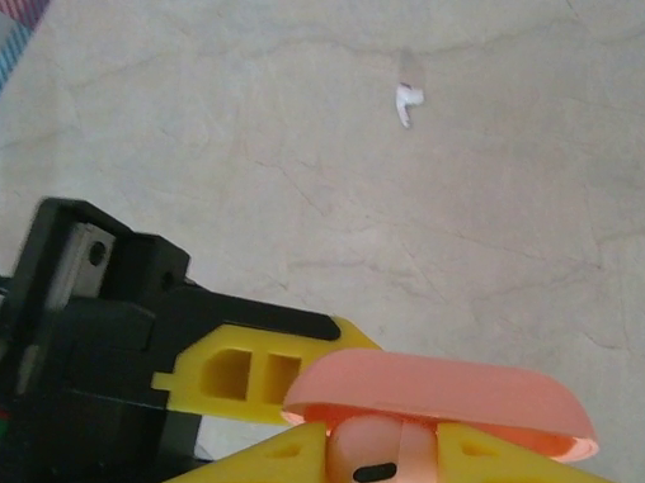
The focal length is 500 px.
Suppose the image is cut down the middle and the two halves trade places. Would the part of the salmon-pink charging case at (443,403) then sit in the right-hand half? no
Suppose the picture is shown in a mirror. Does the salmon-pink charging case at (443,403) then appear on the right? no
